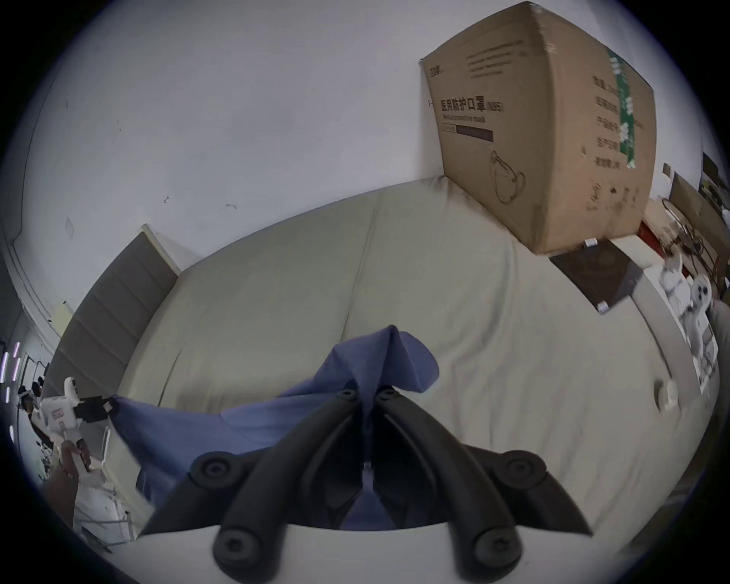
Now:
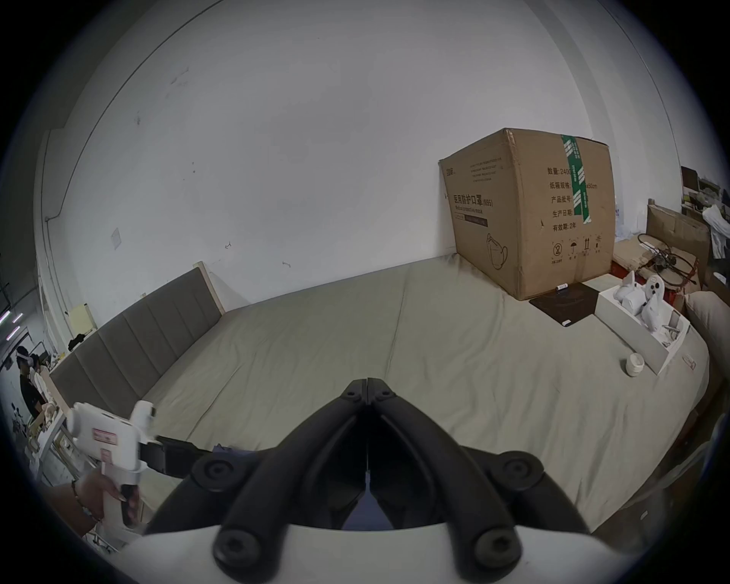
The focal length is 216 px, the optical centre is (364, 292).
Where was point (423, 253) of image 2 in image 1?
[399, 176]
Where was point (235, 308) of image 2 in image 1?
[190, 265]
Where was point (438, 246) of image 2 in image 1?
[419, 167]
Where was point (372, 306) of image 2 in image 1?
[326, 253]
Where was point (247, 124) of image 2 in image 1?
[171, 58]
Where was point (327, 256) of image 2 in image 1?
[277, 188]
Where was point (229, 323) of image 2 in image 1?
[183, 284]
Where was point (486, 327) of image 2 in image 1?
[490, 300]
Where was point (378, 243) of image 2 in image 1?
[340, 164]
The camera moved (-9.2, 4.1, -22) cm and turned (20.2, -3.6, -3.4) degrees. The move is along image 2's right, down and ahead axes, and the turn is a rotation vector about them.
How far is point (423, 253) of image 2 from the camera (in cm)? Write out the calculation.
Same point in image 1: (399, 176)
Lens distortion: too large to triangulate
Depth ~ 111.9 cm
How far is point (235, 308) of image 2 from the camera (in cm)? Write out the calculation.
Same point in image 1: (190, 265)
Lens distortion: too large to triangulate
Depth ~ 127.4 cm
